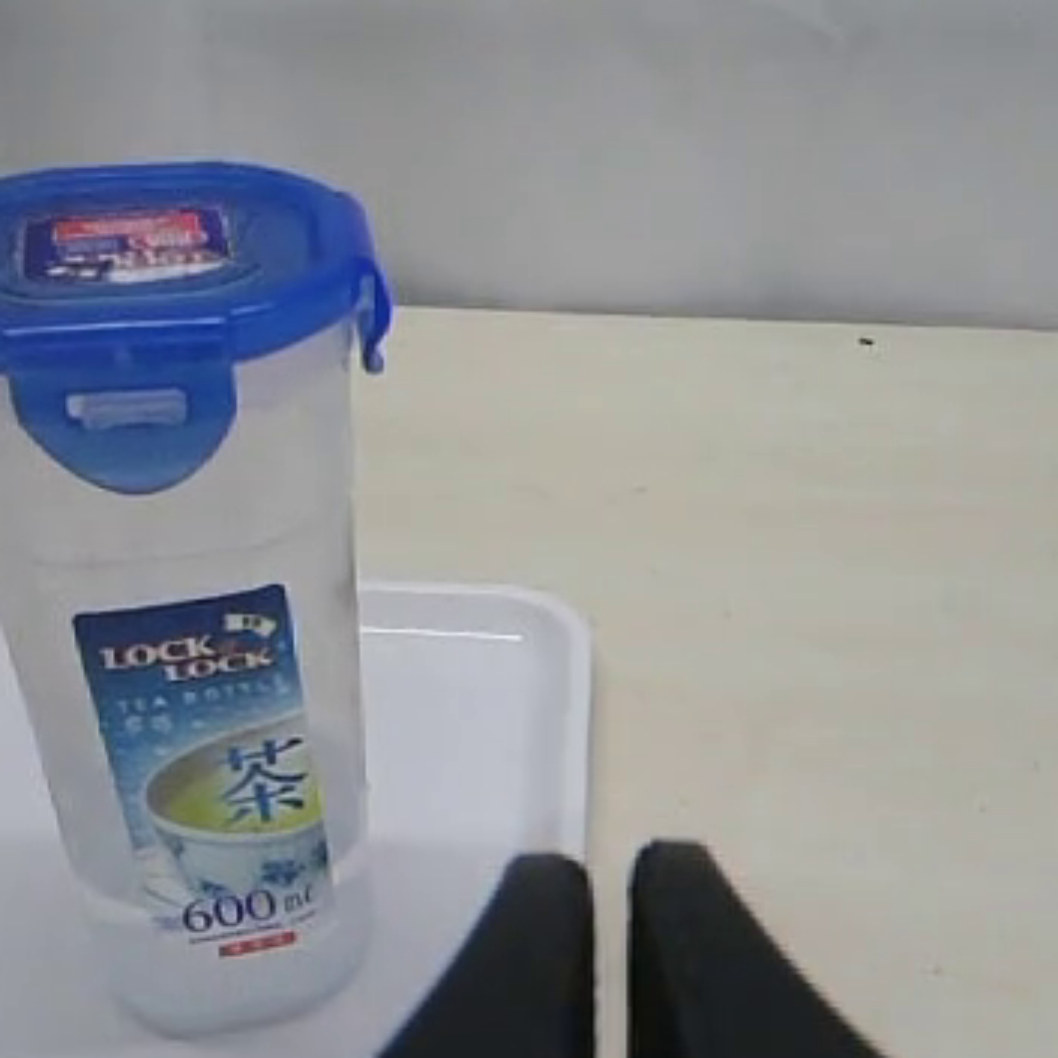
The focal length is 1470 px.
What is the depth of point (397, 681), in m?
0.448
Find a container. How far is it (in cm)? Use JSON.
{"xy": [124, 340], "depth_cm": 22.8}
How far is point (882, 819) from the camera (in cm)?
40.2
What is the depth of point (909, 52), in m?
0.614
